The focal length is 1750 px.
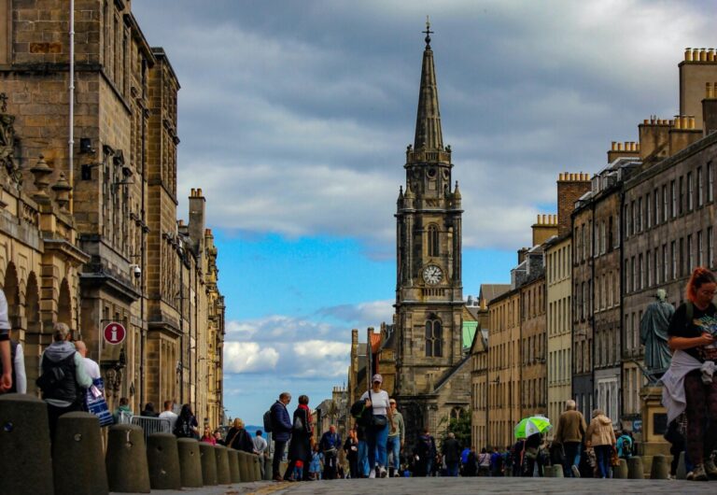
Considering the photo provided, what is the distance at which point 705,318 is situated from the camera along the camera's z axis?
17422 millimetres

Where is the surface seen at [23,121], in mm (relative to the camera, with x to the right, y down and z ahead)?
(-9426, -3536, 49188)

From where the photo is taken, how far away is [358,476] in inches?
1373

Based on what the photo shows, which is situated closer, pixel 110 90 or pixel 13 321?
pixel 13 321

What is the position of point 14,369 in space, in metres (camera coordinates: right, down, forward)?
(-3.22, 1.14, 16.34)

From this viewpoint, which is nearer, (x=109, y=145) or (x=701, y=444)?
(x=701, y=444)

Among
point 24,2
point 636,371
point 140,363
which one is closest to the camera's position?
point 24,2

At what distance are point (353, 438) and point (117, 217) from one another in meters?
13.2

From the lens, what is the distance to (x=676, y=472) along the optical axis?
23.9 meters

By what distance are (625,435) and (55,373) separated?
29.6 m

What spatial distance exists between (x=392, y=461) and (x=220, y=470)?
23.8ft

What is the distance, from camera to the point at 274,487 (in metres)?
24.1

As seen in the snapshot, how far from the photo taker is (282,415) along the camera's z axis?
3014cm

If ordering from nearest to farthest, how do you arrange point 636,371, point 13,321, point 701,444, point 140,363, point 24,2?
point 701,444 → point 13,321 → point 24,2 → point 140,363 → point 636,371

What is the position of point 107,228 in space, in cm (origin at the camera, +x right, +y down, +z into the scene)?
(-766, -58, 5334)

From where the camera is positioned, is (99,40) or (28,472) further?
(99,40)

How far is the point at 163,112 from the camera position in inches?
2842

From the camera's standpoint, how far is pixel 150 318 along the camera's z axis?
222ft

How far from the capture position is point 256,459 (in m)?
41.3

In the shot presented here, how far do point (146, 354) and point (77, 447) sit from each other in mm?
51223

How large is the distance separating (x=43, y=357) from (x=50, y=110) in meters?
32.7

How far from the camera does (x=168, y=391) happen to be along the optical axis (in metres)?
71.6

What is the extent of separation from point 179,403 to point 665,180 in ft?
75.8
